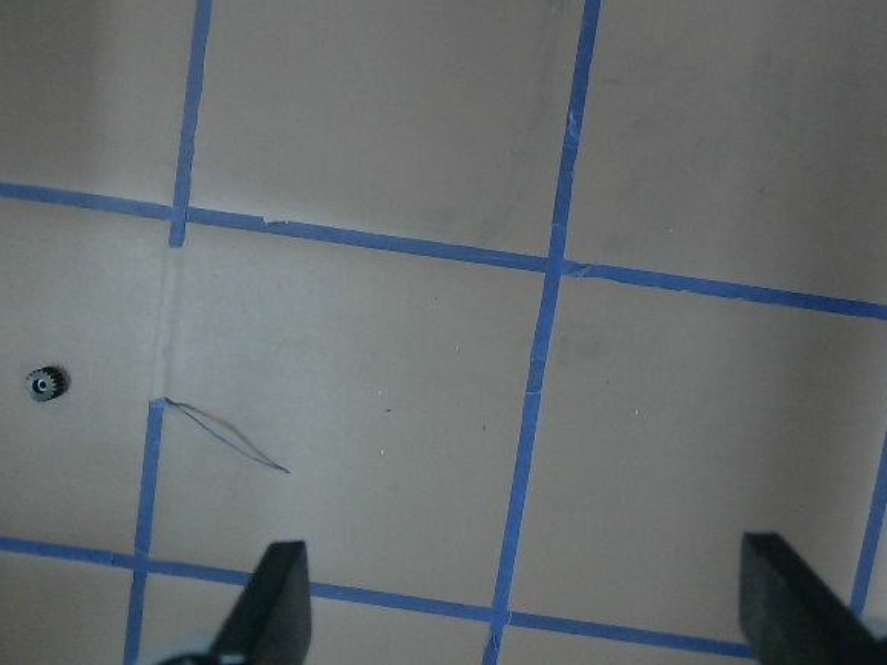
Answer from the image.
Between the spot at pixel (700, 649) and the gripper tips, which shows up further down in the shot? the spot at pixel (700, 649)
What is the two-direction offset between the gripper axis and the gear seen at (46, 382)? left by 290 mm; down by 32 mm
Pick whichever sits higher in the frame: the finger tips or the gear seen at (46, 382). the gear seen at (46, 382)
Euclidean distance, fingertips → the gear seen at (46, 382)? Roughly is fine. 422 mm
